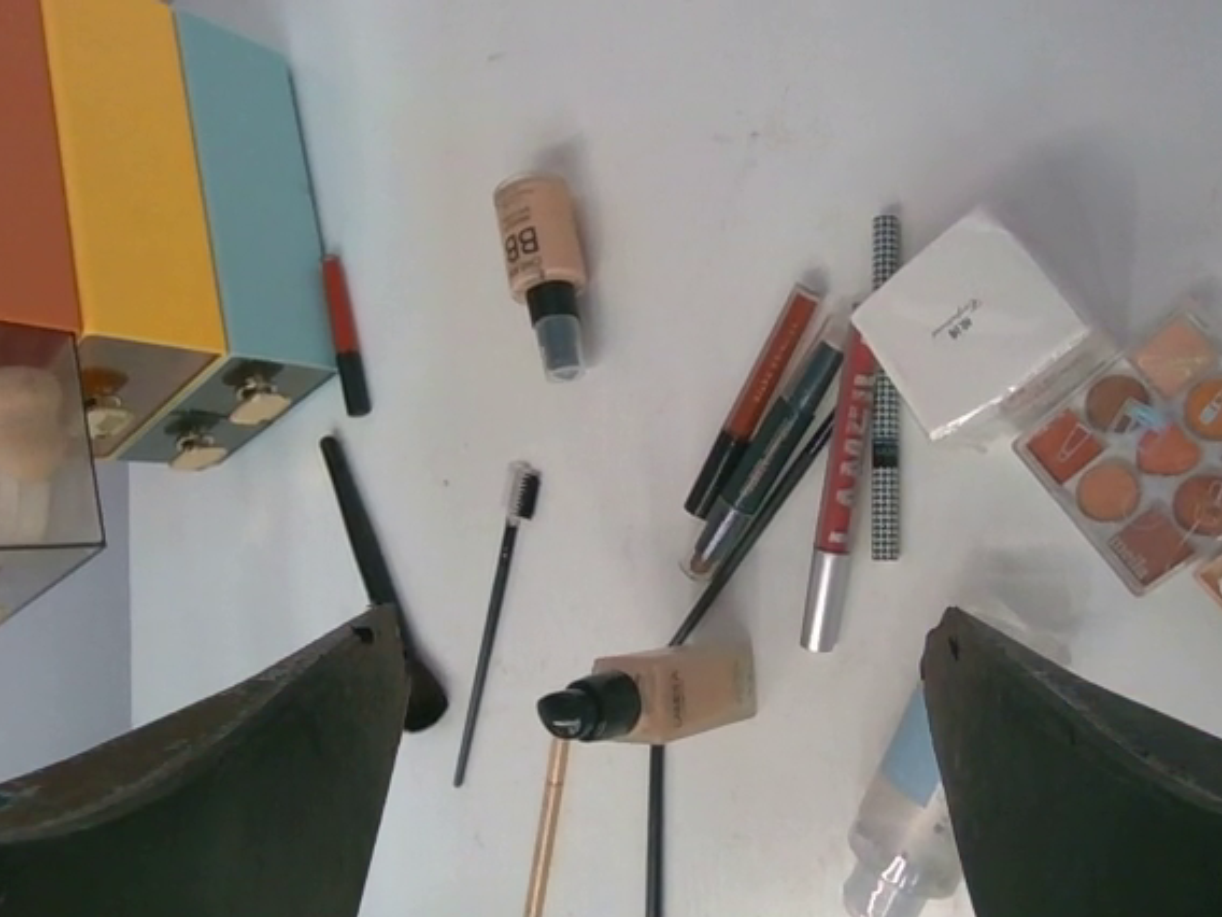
If this picture were rotated 180 degrees, would the reddish-pan palette at column 1177, row 450 end up to the left or right of the foundation bottle at column 650, row 698?
A: right
B: left
B
If the gripper were directly over the reddish-pan palette at column 1177, row 450 but should be over the foundation bottle at column 650, row 698, which way should it shift to correct the error, left or right?
A: left
B: right
A
